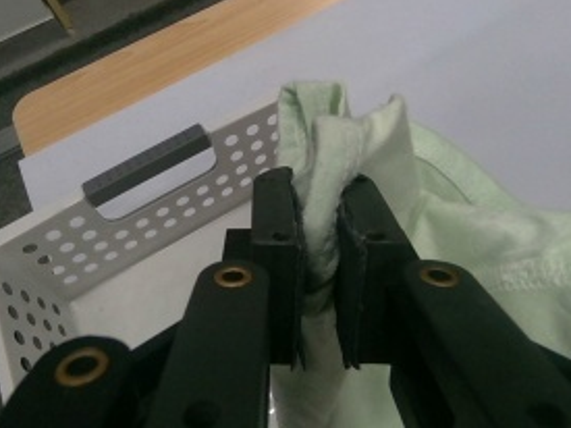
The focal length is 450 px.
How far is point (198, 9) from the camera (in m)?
1.415
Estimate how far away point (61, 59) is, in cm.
133.5
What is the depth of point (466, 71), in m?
0.370
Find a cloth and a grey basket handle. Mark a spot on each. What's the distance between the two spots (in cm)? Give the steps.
Cloth: at (322, 210), depth ≈ 9.2 cm
Grey basket handle: at (148, 163), depth ≈ 26.0 cm
Offset in the image plane ≈ 8.0 cm
Depth offset = 26.0 - 9.2 = 16.8 cm
Straight-line distance = √(offset in the image plane² + depth offset²) = √(8.0² + 16.8²) = 18.6 cm
